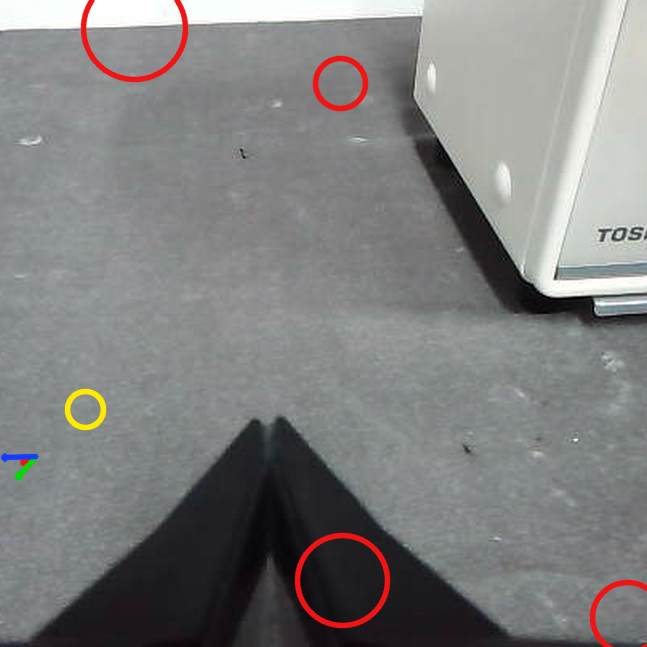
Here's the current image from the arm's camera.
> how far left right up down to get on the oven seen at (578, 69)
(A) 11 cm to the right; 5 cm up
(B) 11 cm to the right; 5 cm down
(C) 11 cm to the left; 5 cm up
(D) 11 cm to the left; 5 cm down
(A) 11 cm to the right; 5 cm up
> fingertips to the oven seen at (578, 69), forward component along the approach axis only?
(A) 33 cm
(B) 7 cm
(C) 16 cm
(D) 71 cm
(C) 16 cm
